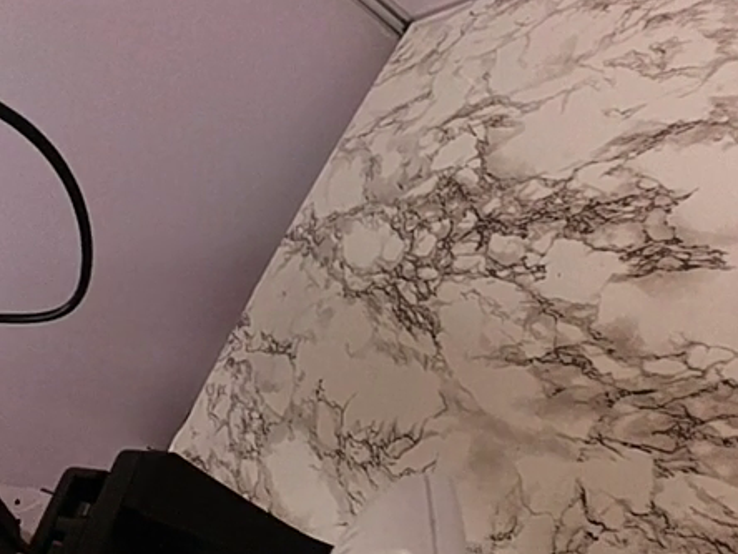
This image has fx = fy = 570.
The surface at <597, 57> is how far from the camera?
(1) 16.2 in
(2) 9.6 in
1
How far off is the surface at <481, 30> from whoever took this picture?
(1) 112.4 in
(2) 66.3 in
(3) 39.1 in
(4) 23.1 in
4
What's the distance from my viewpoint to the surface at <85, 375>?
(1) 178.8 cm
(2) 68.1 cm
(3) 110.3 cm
2
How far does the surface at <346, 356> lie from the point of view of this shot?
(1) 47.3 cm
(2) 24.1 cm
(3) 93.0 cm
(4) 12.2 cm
1
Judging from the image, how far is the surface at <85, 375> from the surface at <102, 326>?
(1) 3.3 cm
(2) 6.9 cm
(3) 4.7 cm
2
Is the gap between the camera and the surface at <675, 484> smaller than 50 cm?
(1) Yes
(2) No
1
